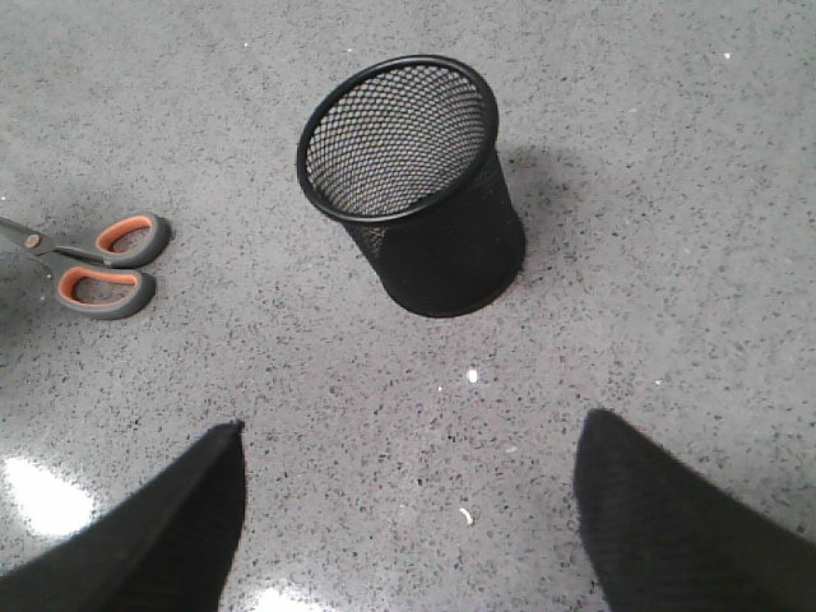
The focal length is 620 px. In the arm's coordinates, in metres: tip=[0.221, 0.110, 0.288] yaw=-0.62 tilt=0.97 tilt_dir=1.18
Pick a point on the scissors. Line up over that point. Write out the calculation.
Scissors: at (69, 258)
Spot straight below the gripper: (552, 586)
Error right in the picture ≈ -0.286 m
Error up in the picture ≈ 0.217 m
Picture right, in the arm's axes = (cos(yaw), sin(yaw)) = (cos(-0.62), sin(-0.62)) = (0.814, -0.581)
Picture up, in the arm's axes = (-sin(yaw), cos(yaw)) = (0.581, 0.814)
Move = error right * picture right + error up * picture up = -0.286 * (0.814, -0.581) + 0.217 * (0.581, 0.814) = (-0.107, 0.343) m
New position = tip + move = (0.221, 0.110) + (-0.107, 0.343) = (0.114, 0.453) m
Length of the move = sqrt((-0.107)^2 + 0.343^2) = 0.359 m
Already lined up (within 0.02 m)? 0.359 >= 0.02, so no
